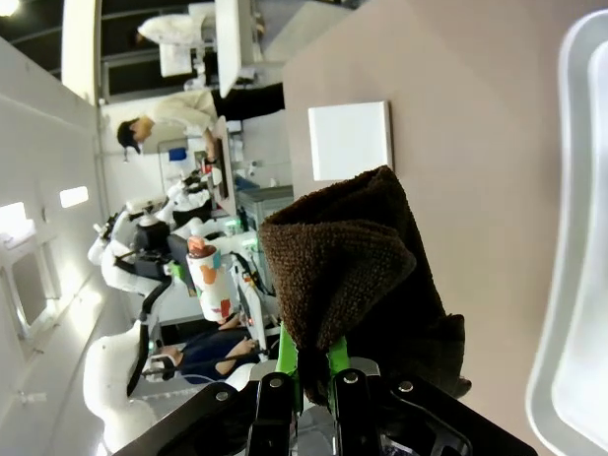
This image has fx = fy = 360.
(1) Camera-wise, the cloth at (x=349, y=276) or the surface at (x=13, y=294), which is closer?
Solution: The cloth at (x=349, y=276).
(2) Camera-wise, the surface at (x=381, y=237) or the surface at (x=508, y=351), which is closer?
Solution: The surface at (x=381, y=237).
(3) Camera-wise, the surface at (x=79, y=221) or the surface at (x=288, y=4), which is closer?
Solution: The surface at (x=288, y=4).
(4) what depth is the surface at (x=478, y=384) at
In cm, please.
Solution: 36.7 cm.
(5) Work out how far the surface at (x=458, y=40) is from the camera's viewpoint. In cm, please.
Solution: 32.3 cm.
